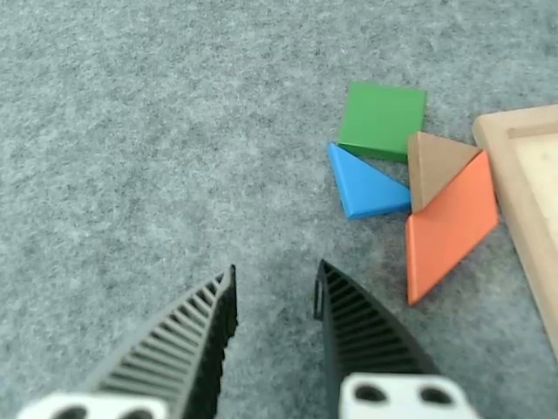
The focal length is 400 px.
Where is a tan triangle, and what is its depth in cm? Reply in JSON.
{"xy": [437, 157], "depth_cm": 15.2}
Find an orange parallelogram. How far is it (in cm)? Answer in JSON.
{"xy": [442, 231], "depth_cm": 14.3}
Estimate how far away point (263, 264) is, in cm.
15.3
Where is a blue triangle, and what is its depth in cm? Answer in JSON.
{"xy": [369, 192], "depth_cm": 15.3}
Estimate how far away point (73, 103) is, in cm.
18.9
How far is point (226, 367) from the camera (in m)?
0.141
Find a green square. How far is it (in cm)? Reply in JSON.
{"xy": [382, 113], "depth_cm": 16.9}
